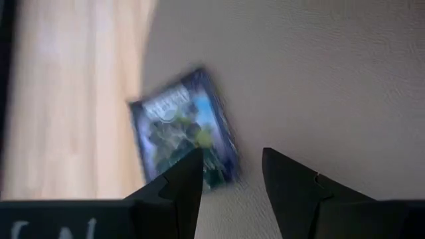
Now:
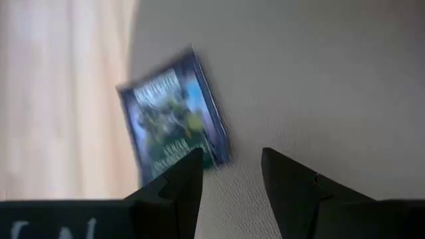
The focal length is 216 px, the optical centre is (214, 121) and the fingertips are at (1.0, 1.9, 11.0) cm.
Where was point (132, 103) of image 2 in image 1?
[141, 116]
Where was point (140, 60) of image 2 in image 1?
[152, 74]
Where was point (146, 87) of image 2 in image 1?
[155, 101]
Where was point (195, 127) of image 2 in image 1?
[204, 142]
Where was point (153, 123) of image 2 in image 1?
[161, 137]
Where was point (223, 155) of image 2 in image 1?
[233, 173]
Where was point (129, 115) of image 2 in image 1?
[137, 129]
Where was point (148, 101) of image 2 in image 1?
[156, 114]
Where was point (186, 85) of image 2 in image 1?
[195, 99]
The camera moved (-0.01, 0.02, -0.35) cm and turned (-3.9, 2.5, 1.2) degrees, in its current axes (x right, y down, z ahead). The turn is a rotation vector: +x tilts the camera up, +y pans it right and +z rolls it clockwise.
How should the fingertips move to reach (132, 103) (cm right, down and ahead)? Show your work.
Match in image 1: (141, 116)
Lens distortion: small
Without the rotation = (141, 116) rotated by (3.9, -2.5, -1.2) degrees = (130, 103)
Disparity in x = 130 - 132 = -2 px, too small to triangulate
Depth by eye: about 15.0 cm
Right of the camera = (x - centre x) * depth / focal length = (132 - 214) * 15.0 / 216 = -5.7 cm
Down from the camera = (y - centre y) * depth / focal length = (103 - 121) * 15.0 / 216 = -1.2 cm
Offset = (right, down, depth) - fingertips = (-5.7, -1.2, 15.0) - (1.0, 1.9, 11.0) = (-6.7, -3.1, 4.0) cm
Would closing now pinch that exact spot? no
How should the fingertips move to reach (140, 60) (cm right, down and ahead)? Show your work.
Match in image 1: (152, 74)
Lens distortion: small
Without the rotation = (152, 74) rotated by (3.9, -2.5, -1.2) degrees = (139, 59)
Disparity in x = 139 - 140 = -1 px, too small to triangulate
Depth by eye: about 16.2 cm
Right of the camera = (x - centre x) * depth / focal length = (140 - 214) * 16.2 / 216 = -5.5 cm
Down from the camera = (y - centre y) * depth / focal length = (60 - 121) * 16.2 / 216 = -4.6 cm
Offset = (right, down, depth) - fingertips = (-5.5, -4.6, 16.2) - (1.0, 1.9, 11.0) = (-6.5, -6.5, 5.2) cm
Would closing now pinch that exact spot? no
